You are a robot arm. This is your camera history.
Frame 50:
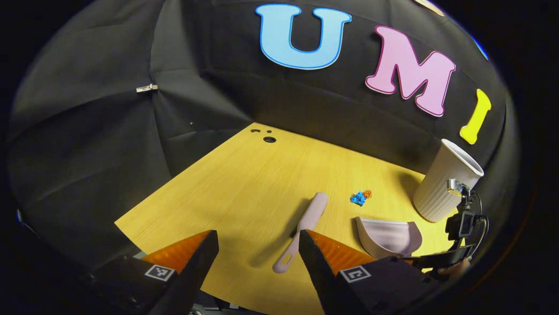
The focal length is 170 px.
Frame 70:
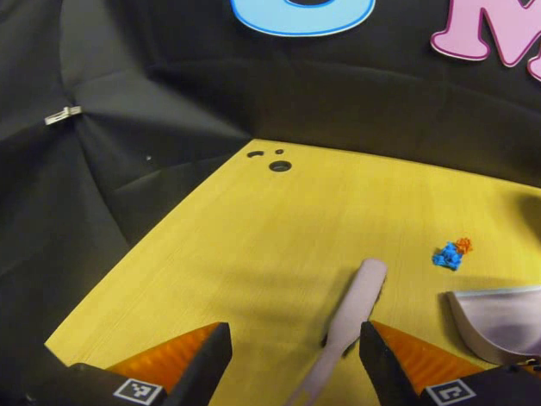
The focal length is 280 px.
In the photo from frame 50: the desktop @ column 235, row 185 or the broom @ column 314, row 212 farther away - the desktop
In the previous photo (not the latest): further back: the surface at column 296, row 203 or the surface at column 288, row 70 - the surface at column 288, row 70
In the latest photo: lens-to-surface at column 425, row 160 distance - 60.0 cm
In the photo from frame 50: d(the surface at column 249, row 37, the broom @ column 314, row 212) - 67.4 cm
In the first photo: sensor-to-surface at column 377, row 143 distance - 64.8 cm
